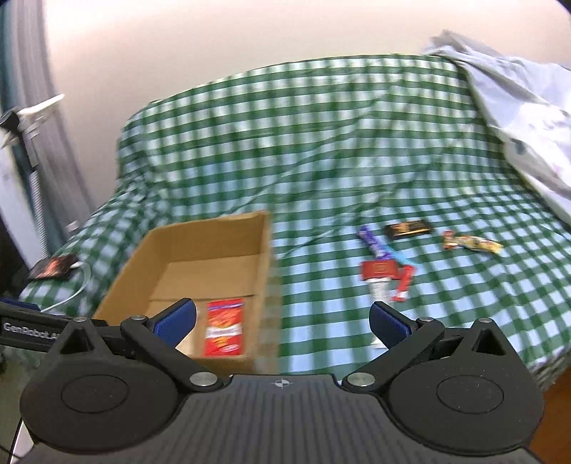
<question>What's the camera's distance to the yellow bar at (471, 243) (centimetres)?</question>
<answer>The yellow bar at (471, 243) sits about 49.0 centimetres away.</answer>
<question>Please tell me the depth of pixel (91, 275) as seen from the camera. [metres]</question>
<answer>I'd say 0.472 metres.</answer>
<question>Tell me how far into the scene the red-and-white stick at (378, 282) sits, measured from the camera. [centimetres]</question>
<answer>The camera is 48.6 centimetres from the red-and-white stick at (378, 282).</answer>
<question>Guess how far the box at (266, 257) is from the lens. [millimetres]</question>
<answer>Maybe 425 millimetres.</answer>
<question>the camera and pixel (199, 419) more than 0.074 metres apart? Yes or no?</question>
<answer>No.</answer>
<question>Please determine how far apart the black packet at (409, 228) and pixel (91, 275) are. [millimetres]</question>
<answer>approx 737 millimetres</answer>
